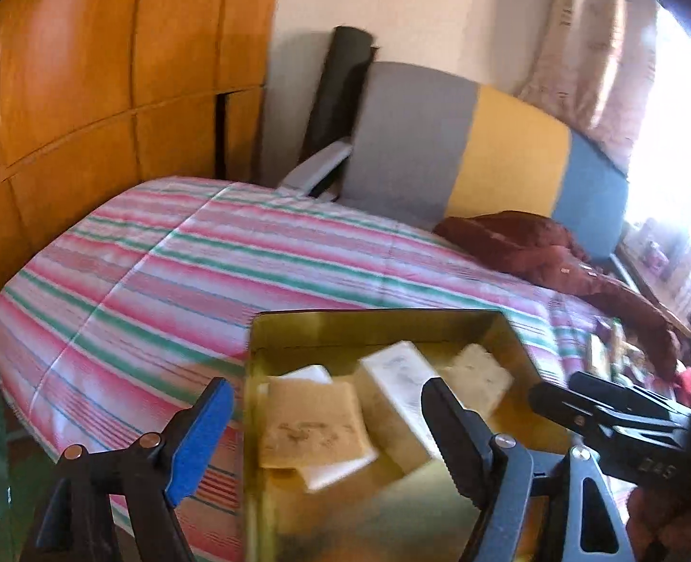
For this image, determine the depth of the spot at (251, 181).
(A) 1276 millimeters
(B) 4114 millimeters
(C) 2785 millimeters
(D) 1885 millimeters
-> (A)
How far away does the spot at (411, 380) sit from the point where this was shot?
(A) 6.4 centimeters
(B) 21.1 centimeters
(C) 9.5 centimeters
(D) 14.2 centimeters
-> (B)
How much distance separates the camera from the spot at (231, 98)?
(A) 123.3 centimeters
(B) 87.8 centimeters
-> (B)
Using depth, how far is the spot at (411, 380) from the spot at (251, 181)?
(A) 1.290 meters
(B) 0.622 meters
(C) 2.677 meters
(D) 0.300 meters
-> (A)
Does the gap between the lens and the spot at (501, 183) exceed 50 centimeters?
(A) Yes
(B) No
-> (A)
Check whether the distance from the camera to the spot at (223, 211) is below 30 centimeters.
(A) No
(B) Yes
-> (A)
